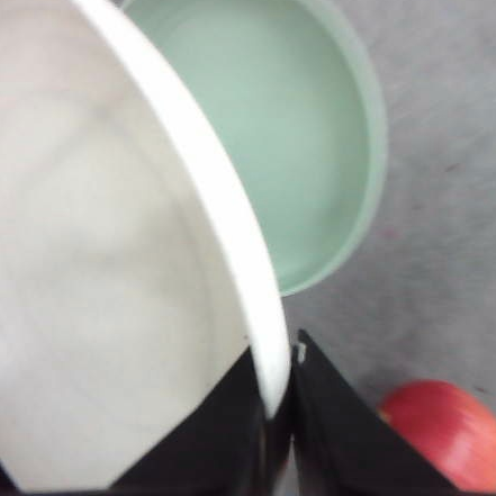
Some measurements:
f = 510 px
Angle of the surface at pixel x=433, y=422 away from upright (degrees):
65
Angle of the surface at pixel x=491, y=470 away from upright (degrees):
59
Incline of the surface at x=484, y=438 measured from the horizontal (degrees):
16
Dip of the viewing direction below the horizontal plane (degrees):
68
